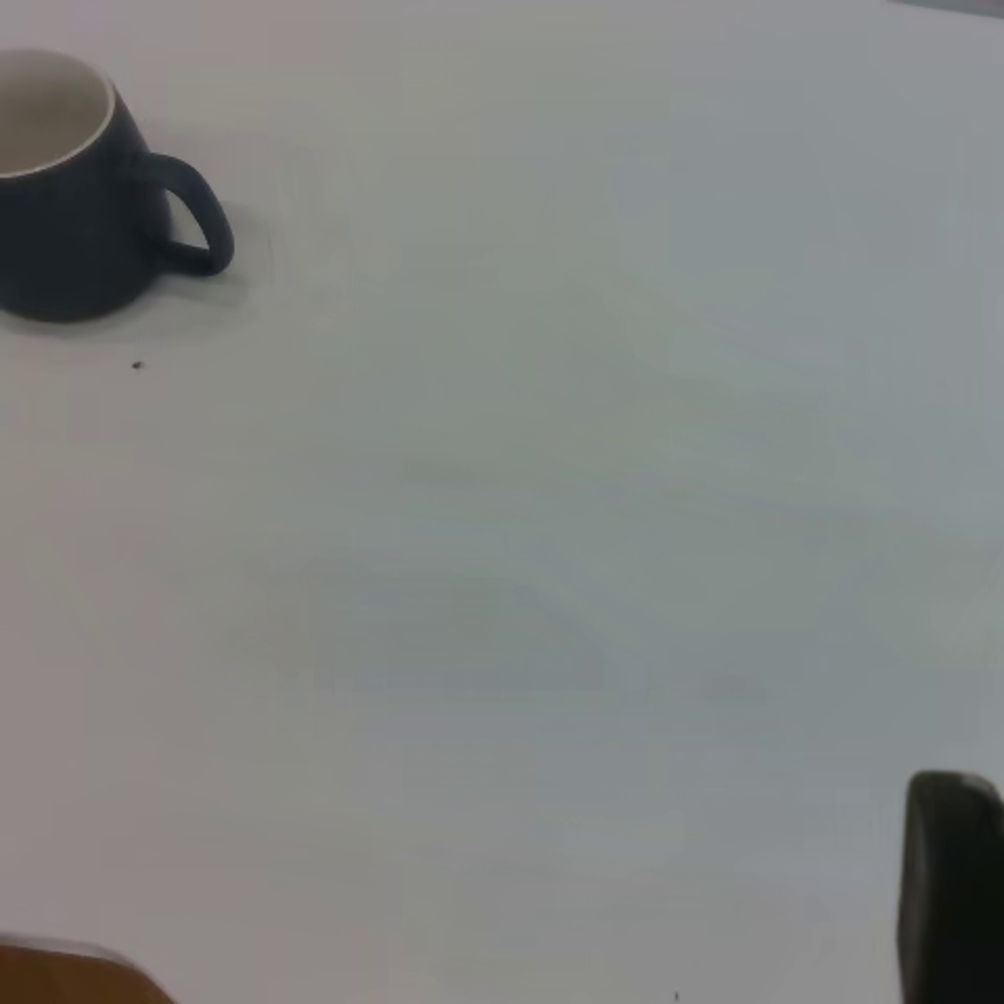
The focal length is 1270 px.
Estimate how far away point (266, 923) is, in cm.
44.6
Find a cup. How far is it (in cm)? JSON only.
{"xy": [65, 233], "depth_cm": 51.2}
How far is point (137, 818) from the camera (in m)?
0.459
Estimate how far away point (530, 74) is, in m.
0.673
